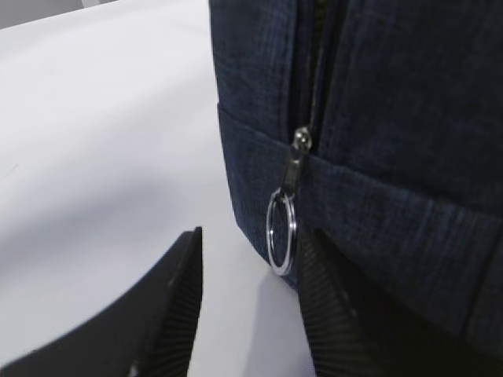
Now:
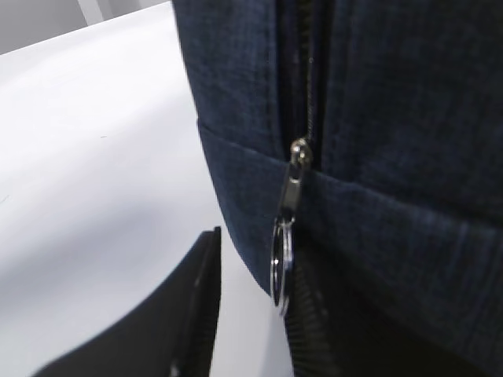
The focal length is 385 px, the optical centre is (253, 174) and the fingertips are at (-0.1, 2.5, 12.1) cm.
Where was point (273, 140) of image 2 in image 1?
[280, 126]
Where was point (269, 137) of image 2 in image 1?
[277, 122]
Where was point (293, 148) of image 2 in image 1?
[296, 134]
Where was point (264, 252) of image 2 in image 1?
[263, 224]
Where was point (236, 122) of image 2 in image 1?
[252, 108]
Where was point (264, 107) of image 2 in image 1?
[276, 97]
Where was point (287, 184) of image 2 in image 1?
[288, 165]
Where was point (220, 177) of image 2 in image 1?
[232, 155]
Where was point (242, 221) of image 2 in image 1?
[248, 194]
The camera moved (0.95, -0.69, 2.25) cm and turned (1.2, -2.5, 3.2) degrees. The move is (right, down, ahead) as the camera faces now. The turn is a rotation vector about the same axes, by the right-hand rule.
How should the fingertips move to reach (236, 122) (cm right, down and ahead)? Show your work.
In image 1: (252, 108)
Lens distortion: small
Corrected for the turn = (252, 108) rotated by (-1.2, 2.5, -3.2) degrees = (265, 116)
Disparity in x = 265 − 236 = 29 px
Pixels from centre = 265 − 253 = 12 px
Depth = (focal length × move right − pixels from centre × move ahead) ÷ disparity = (385 × 0.95 − 12 × 2.25) ÷ 29 = (365.75 − 27) ÷ 29 = 338.75 ÷ 29 = 11.7 cm
Right of the camera = (x − centre x) × depth ÷ focal length = (236 − 253) × 11.7 ÷ 385 = -0.5 cm
Down from the camera = (y − centre y) × depth ÷ focal length = (122 − 174) × 11.7 ÷ 385 = -1.6 cm
Offset = (right, down, depth) − fingertips = (-0.5, -1.6, 11.7) − (-0.1, 2.5, 12.1) = (-0.4, -4.1, -0.4) cm
If I closed now, would that point be between the fingertips? no
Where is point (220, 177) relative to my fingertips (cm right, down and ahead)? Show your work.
In image 1: (232, 155)
Lens distortion: small
Corrected for the turn = (232, 155) rotated by (-1.2, 2.5, -3.2) degrees = (248, 164)
Disparity in x = 248 − 220 = 28 px
Pixels from centre = 248 − 253 = -5 px
Depth = (focal length × move right − pixels from centre × move ahead) ÷ disparity = (385 × 0.95 − (-5) × 2.25) ÷ 28 = (365.75 − (-11.25)) ÷ 28 = 377 ÷ 28 = 13.5 cm
Right of the camera = (x − centre x) × depth ÷ focal length = (220 − 253) × 13.5 ÷ 385 = -1.2 cm
Down from the camera = (y − centre y) × depth ÷ focal length = (177 − 174) × 13.5 ÷ 385 = 0.1 cm
Offset = (right, down, depth) − fingertips = (-1.2, 0.1, 13.5) − (-0.1, 2.5, 12.1) = (-1.1, -2.4, 1.4) cm
If I closed now, would that point be between the fingertips? no
